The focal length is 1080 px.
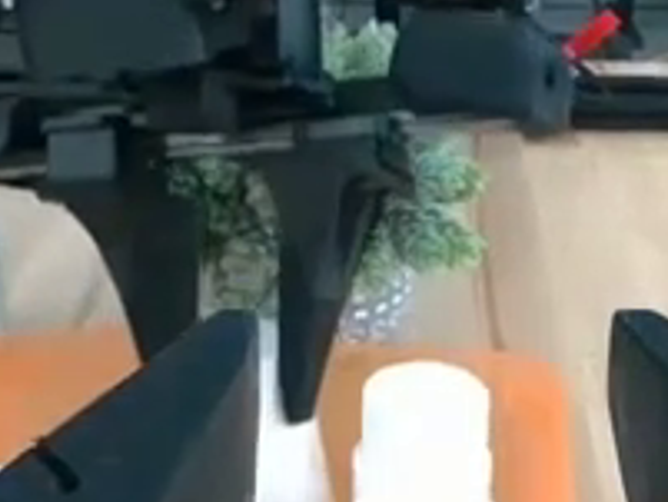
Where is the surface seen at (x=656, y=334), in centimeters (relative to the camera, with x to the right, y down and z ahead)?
(2.9, 0.7, 9.9)

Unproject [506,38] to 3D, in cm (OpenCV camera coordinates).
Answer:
(4.3, -5.4, 26.9)

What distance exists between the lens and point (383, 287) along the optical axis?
0.416 m

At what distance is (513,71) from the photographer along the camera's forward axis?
26.8 centimetres

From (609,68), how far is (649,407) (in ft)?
2.511

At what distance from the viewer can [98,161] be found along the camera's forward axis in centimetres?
30.2

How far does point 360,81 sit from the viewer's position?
0.299 meters

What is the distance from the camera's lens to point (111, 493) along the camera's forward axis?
7.0cm

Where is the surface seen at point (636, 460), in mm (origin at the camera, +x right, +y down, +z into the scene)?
(28, 19, 100)

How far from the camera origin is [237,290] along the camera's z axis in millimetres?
377

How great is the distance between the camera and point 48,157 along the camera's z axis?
310mm

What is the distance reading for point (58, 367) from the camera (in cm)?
35.4

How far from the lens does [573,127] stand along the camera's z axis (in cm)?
75.0

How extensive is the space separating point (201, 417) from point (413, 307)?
17.03 inches
